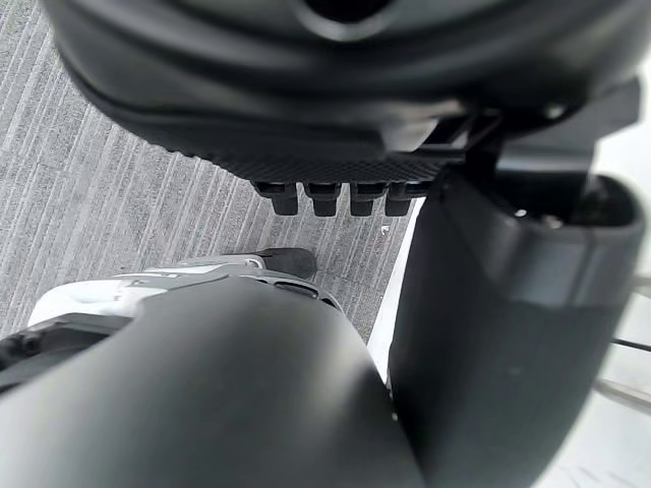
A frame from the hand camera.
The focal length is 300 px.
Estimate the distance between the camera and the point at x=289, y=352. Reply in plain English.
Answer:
The scene depth at the point at x=289, y=352 is 6.6 cm.
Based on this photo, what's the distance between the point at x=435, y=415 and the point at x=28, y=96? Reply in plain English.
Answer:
The distance separating the point at x=435, y=415 and the point at x=28, y=96 is roughly 85.0 cm.
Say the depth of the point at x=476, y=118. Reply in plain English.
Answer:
The distance from the camera to the point at x=476, y=118 is 4.9 cm.
